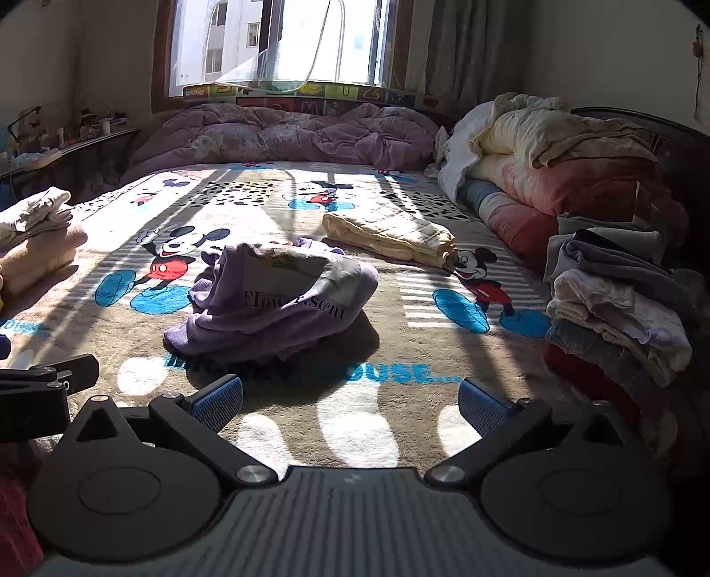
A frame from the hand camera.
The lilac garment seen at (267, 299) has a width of 13.6 cm.
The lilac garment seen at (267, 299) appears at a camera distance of 38.5 cm.
